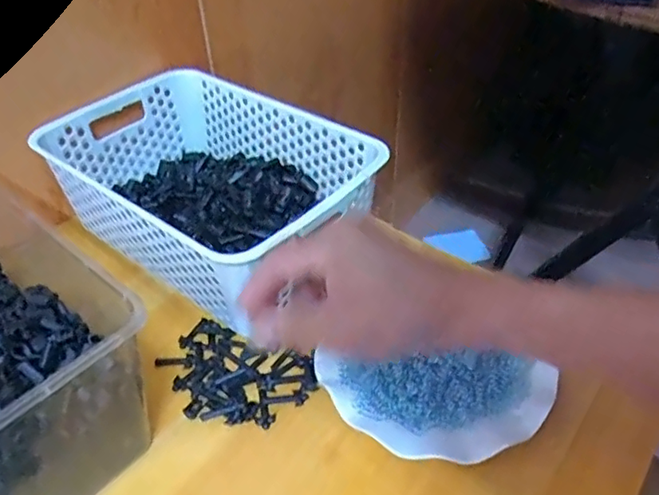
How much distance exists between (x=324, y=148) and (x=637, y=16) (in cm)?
29.4

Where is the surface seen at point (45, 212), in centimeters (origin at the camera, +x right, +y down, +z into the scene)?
(-29.2, -3.6, 59.1)

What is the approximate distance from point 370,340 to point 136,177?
440 millimetres

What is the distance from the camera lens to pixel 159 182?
2.109ft

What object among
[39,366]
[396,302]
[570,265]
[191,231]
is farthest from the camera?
[570,265]

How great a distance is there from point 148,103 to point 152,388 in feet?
1.091

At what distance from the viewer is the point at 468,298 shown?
0.990 feet

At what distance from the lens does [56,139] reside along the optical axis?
575mm

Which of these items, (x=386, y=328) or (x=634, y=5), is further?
(x=634, y=5)

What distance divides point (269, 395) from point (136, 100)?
1.206ft

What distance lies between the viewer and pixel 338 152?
0.568m

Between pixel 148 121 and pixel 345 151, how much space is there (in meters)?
0.244

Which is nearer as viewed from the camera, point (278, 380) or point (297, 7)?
point (278, 380)

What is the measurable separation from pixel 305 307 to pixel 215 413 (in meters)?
0.175

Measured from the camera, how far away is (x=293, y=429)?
1.429 ft

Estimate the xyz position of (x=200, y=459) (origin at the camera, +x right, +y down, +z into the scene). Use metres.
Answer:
(-0.095, 0.156, 0.424)

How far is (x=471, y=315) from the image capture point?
0.996 feet

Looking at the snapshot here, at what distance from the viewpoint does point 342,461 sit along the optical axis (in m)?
0.413

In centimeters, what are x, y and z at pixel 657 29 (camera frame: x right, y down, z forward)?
(27.0, -18.0, 47.3)

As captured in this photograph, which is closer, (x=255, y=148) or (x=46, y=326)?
(x=46, y=326)

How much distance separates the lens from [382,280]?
0.309 meters

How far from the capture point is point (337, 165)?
57.8 cm

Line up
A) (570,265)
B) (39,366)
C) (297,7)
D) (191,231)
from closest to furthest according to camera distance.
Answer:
(39,366) < (191,231) < (297,7) < (570,265)
